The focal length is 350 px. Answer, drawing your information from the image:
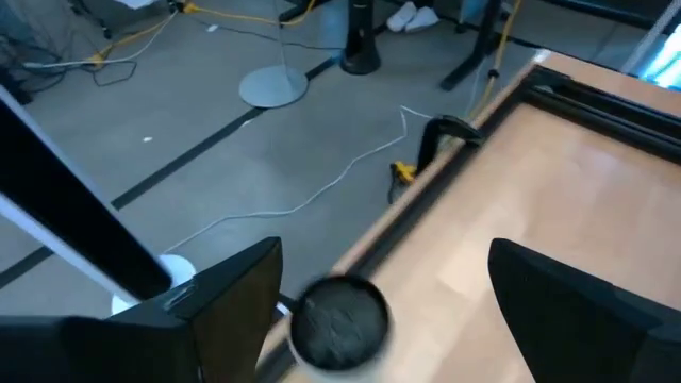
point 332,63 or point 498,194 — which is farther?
point 332,63

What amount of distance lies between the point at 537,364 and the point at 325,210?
1422 mm

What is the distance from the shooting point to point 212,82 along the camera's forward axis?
2.122m

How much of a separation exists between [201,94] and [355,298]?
2152 millimetres

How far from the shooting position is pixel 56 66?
2212 millimetres

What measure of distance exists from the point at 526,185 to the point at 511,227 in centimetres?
7.5

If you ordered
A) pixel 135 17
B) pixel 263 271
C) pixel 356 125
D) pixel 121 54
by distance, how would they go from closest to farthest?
pixel 263 271 → pixel 356 125 → pixel 121 54 → pixel 135 17

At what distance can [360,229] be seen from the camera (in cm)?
143.6

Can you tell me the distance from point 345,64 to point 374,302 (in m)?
2.120

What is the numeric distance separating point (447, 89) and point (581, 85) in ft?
5.093

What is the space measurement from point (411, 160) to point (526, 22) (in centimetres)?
159.6

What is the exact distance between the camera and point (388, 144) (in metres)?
1.747

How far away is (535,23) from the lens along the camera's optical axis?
7.857ft

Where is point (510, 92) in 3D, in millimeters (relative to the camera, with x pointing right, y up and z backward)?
(270, 167, -554)

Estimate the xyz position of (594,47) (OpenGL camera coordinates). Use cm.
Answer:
(160.9, 94.8, -218.7)

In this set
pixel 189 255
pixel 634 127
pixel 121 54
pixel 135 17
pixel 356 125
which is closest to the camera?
pixel 634 127

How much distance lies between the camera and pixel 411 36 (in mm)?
2391

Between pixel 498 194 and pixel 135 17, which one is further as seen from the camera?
pixel 135 17

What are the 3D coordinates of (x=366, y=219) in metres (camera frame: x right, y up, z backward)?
(0.098, -0.104, -1.468)

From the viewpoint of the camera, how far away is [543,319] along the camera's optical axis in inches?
3.08

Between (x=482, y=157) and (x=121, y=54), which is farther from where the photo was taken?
(x=121, y=54)

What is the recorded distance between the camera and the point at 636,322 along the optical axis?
0.057m

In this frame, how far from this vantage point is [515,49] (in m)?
2.263
